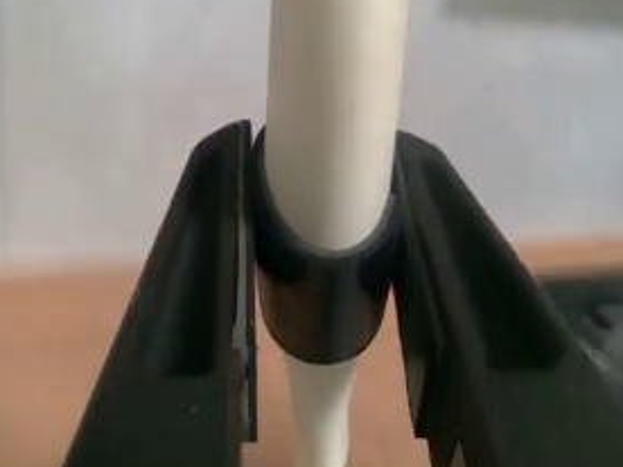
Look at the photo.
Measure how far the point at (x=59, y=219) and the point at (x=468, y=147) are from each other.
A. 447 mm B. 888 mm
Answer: A
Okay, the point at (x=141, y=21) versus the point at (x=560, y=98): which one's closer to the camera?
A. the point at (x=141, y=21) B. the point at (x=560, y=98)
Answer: A
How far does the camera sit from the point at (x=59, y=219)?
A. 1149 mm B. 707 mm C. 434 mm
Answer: B
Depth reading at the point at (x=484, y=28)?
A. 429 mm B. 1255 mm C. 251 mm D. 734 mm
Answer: D
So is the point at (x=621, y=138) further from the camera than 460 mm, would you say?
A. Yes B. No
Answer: A
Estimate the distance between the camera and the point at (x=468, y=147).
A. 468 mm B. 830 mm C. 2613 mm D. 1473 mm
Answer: B
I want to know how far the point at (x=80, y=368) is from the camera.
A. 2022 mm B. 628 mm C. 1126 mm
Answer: B
